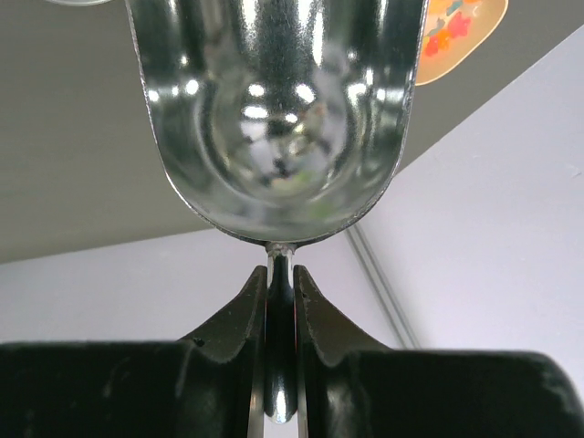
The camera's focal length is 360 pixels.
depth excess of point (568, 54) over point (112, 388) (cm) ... 47.4
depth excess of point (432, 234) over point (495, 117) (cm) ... 12.1
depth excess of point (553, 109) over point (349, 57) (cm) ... 43.6
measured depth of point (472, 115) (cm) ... 62.2
